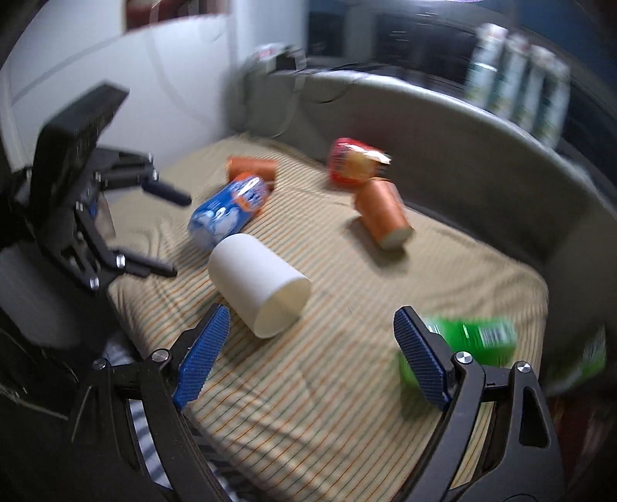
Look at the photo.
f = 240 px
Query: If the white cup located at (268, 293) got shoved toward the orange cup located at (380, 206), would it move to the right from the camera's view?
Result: Yes
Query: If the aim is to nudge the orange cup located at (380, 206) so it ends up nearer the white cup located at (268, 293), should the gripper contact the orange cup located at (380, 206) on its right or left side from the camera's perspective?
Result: Right
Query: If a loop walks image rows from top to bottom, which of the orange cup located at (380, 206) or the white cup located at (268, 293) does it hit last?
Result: The white cup
